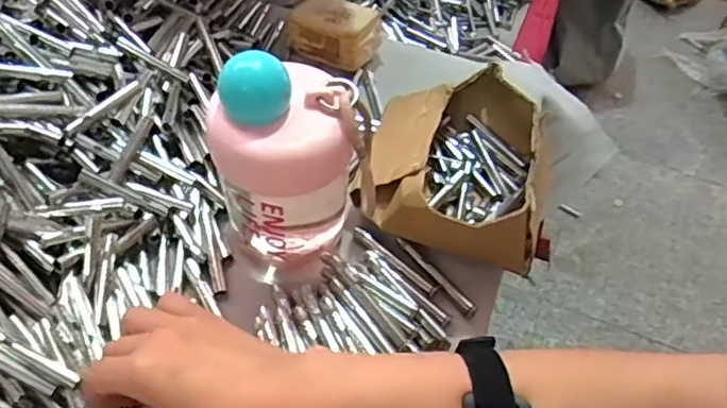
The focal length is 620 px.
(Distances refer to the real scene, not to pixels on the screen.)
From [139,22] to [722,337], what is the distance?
3.910ft

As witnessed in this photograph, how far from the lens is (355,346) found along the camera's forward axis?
401 mm

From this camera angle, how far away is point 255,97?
1.190ft

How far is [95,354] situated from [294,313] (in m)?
0.126

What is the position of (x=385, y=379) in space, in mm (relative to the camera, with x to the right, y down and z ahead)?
(11, 93, 327)

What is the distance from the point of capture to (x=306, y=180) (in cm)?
37.8

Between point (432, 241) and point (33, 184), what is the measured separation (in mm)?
287

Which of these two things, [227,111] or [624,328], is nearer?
[227,111]

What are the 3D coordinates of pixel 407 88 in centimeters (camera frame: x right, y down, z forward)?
(4.7, -12.2, 65.5)

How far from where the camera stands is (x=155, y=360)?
1.062ft

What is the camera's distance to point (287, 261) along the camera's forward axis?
45.4 cm

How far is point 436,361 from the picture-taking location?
34.4 cm

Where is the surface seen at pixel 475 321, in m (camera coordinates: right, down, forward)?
(0.080, 0.084, 0.442)

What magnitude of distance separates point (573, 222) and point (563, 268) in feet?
0.457

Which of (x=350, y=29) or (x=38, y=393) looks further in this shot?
(x=350, y=29)

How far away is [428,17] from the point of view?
0.983 m

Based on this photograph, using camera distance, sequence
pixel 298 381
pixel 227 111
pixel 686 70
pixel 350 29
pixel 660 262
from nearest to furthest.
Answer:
1. pixel 298 381
2. pixel 227 111
3. pixel 350 29
4. pixel 660 262
5. pixel 686 70

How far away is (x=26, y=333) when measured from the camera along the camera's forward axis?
389 millimetres

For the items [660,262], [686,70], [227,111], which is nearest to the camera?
[227,111]

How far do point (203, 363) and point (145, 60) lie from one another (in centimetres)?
30.8

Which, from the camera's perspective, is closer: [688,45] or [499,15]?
[499,15]

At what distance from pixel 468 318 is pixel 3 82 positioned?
381 millimetres

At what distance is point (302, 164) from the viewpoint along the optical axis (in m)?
0.369
